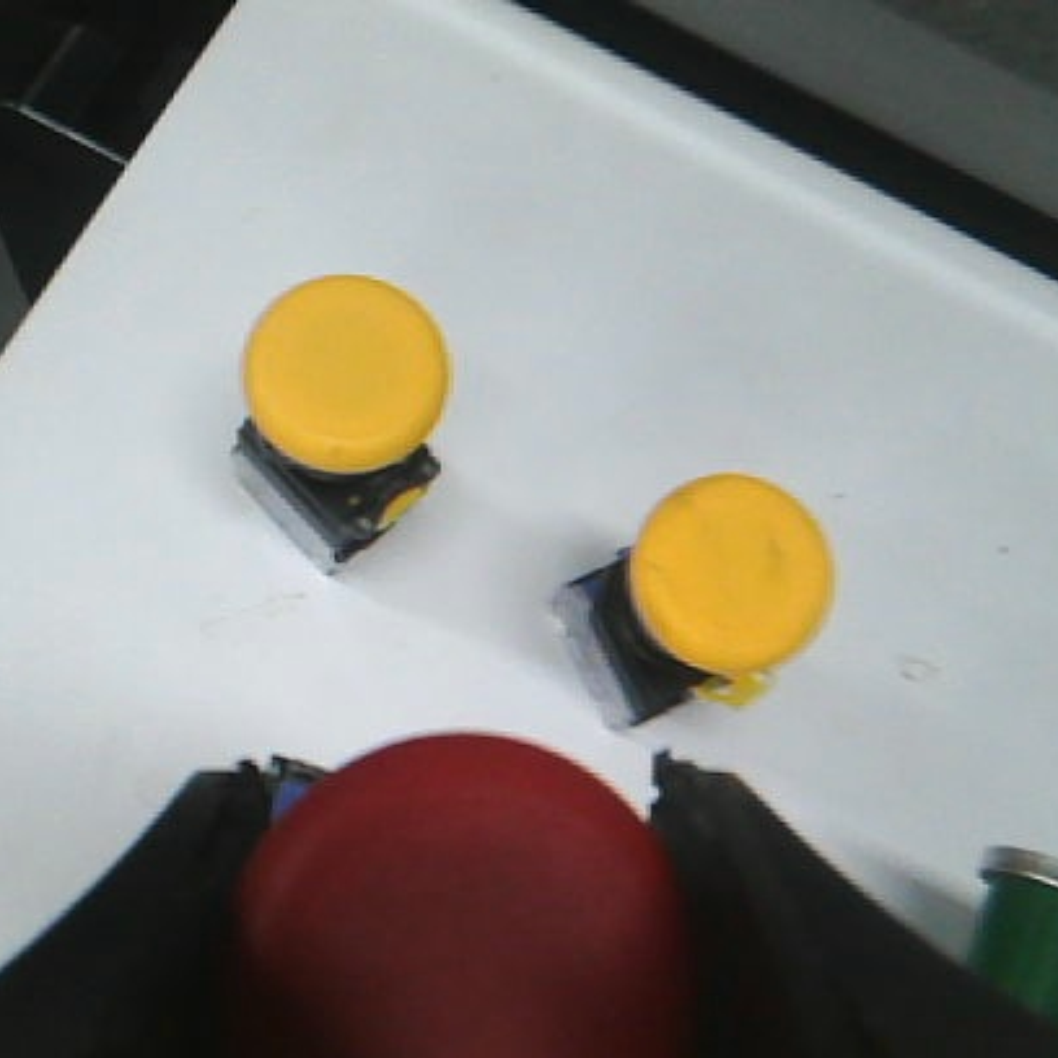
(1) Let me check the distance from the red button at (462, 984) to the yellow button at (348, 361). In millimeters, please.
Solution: 151
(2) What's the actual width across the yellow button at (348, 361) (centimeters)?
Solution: 3.7
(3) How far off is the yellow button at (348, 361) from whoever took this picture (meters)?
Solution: 0.231
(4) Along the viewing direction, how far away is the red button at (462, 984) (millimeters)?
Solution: 97
